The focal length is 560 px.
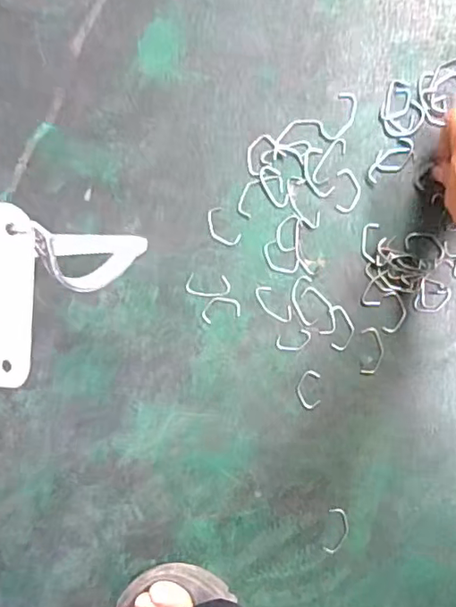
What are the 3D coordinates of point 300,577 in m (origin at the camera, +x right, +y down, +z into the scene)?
(0.062, 0.236, 0.449)

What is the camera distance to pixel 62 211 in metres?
0.467

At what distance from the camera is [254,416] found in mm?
453

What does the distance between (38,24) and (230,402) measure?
1.047 ft

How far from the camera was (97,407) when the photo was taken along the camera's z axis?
1.527 feet

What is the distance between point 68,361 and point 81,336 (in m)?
0.023

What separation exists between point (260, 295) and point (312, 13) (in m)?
0.212

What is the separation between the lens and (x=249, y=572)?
454 mm

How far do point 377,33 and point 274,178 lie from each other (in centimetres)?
13.1

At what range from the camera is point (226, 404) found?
456 mm

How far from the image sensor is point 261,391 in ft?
1.485

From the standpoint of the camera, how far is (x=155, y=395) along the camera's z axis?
462mm

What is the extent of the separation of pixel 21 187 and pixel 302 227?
220mm

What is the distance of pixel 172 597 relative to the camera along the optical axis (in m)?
0.424

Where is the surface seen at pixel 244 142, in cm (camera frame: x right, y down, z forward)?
(1.5, -12.1, 45.5)

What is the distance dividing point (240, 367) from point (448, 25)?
0.303m

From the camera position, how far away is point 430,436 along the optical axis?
44.0cm

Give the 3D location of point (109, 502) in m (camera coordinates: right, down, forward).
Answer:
(-0.100, 0.169, 0.464)
